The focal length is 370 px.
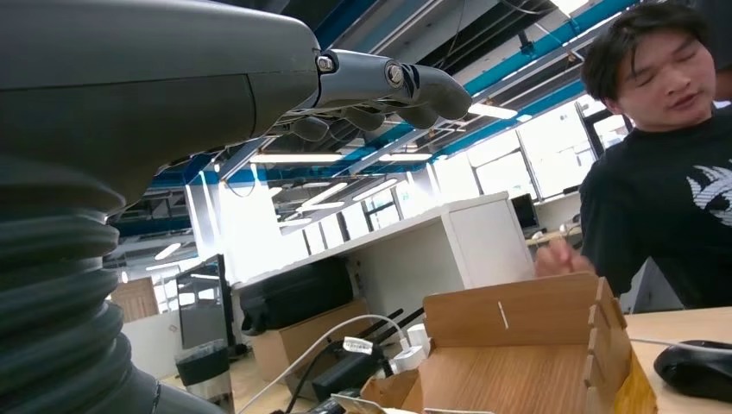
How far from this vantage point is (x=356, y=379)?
22.07 inches
